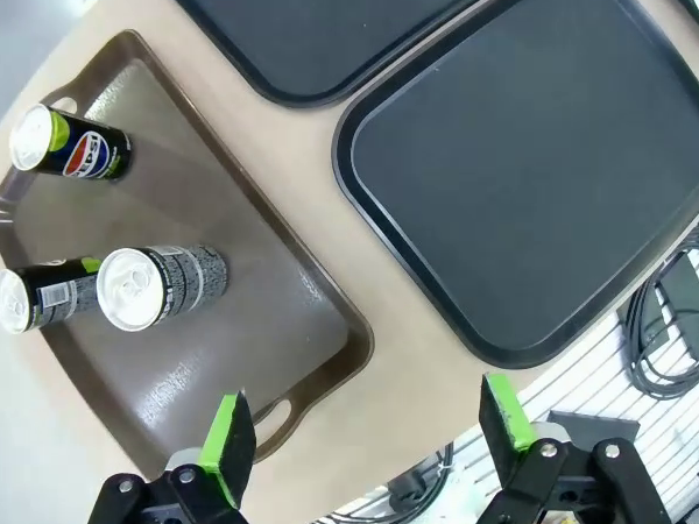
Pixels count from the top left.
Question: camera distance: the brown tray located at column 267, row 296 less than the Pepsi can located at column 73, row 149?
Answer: nope

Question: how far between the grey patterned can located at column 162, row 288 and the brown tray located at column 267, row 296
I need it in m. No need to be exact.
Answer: 0.12 meters

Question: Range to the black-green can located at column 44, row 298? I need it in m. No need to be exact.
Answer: 0.27 meters

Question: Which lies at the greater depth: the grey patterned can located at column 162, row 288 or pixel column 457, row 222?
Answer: pixel column 457, row 222

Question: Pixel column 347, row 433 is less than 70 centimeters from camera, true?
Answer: yep

